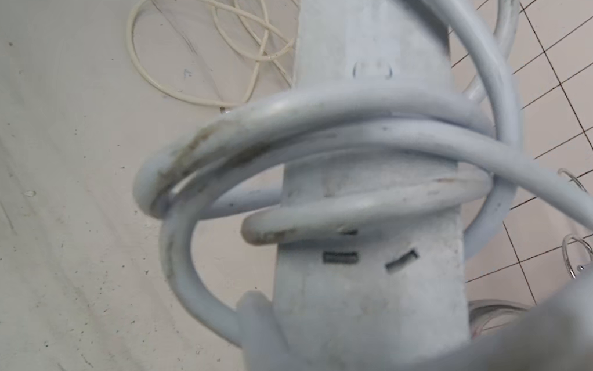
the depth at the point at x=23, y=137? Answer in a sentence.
That's 0.399 meters.
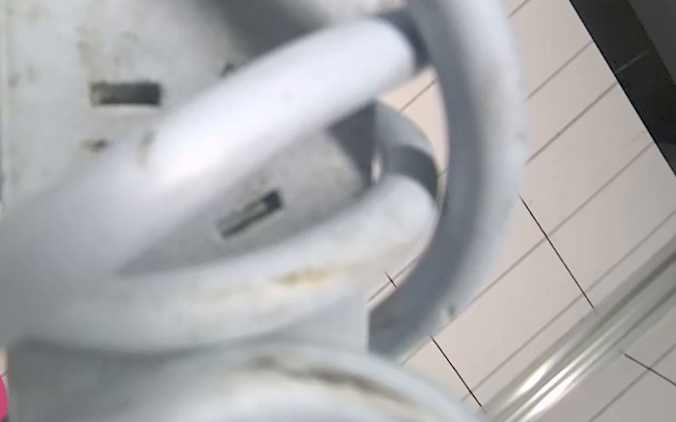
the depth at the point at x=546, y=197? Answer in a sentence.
That's 0.659 meters.
